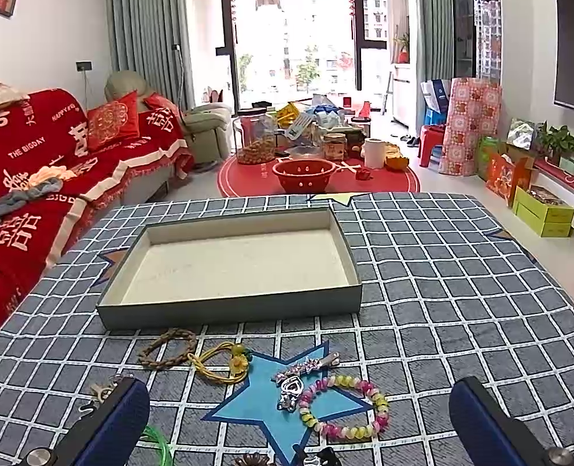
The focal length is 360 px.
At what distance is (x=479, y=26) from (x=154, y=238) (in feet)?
10.371

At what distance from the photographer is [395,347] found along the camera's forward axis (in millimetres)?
314

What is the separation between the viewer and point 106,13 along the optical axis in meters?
2.814

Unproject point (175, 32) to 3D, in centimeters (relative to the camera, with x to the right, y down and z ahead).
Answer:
(-110.1, -202.1, 301.6)

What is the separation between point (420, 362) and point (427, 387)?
0.100ft

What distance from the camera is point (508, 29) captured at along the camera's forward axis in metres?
1.990

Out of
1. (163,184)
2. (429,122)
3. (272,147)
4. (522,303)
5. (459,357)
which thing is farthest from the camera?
(429,122)

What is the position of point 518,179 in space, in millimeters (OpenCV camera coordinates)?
(1504, -401, 1966)

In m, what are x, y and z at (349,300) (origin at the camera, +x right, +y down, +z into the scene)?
(0.064, 0.068, 0.357)

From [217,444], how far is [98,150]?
2.329 metres

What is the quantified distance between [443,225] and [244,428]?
0.446 meters

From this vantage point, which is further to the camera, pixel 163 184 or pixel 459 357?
pixel 163 184

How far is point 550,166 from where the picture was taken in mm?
1832

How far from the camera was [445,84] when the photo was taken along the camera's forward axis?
9.437 feet

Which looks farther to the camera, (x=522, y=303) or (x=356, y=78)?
(x=356, y=78)

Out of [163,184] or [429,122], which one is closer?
[163,184]

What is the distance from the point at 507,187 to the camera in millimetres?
2030

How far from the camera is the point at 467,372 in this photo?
275mm

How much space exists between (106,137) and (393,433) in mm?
2381

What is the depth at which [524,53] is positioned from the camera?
2047mm

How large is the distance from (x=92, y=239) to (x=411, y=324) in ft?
1.826

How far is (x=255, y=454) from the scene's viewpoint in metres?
0.217

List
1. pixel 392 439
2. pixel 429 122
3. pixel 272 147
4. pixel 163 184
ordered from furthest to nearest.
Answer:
pixel 429 122 > pixel 163 184 > pixel 272 147 > pixel 392 439
